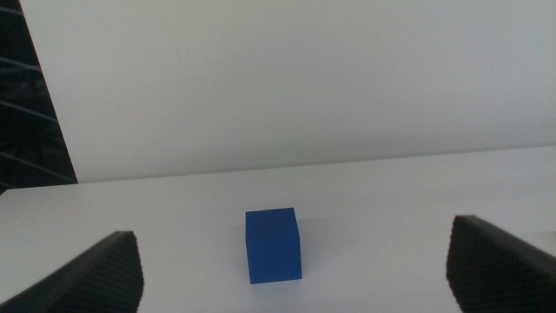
How far past the fingertips, in the pointing direction, is the blue cube located at (274, 245) (centimeters)? Return JSON.
=> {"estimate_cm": 20.2}
how much left or right till im lined up with the blue cube located at (274, 245)
Measure in centimeters. Return JSON. Count right as positive.
=> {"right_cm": -0.7}
